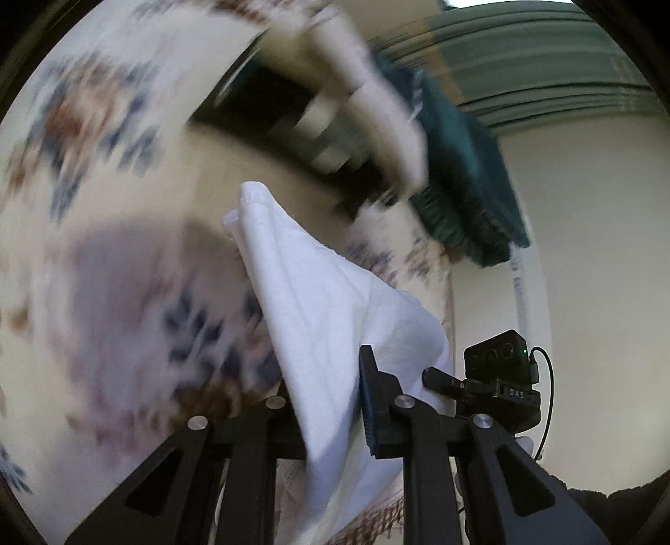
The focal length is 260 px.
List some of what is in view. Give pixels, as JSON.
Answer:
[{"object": "small white garment", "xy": [326, 319]}, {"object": "floral blanket", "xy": [104, 167]}]

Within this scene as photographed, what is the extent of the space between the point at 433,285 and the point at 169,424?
2.867ft

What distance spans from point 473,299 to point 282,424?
1193 mm

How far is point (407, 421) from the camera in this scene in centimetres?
7.2

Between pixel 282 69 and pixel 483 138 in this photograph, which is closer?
pixel 282 69

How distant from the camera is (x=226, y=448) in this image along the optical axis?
64mm

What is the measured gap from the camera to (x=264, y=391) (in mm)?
280

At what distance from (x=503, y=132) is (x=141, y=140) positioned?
185.9cm

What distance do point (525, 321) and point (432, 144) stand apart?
0.88 m

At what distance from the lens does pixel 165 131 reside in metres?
0.21

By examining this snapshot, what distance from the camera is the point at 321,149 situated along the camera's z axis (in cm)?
27.1

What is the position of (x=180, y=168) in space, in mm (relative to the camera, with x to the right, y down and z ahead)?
(-181, -132, 231)

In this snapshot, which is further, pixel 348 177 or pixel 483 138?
pixel 483 138

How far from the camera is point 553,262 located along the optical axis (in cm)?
92.3

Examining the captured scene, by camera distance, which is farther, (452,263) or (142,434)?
(452,263)

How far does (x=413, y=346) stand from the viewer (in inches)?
7.14

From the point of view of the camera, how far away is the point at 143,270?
0.19 meters

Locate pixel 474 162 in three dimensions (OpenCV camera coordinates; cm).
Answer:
(43.2, -39.0, 67.4)
